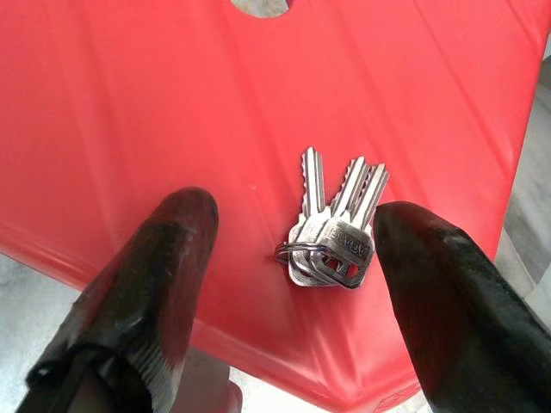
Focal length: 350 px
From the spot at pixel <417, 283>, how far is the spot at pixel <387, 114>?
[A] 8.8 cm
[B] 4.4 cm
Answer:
A
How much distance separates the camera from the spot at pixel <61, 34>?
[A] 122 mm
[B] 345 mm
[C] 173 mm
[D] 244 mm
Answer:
A
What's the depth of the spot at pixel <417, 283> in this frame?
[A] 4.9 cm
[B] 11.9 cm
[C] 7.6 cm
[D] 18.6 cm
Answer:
C
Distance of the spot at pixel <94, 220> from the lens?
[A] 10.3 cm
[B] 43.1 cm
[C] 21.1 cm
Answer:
A
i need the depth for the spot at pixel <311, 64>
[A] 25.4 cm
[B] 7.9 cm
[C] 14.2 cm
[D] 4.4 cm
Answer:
C
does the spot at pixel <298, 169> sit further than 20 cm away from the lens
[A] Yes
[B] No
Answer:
B
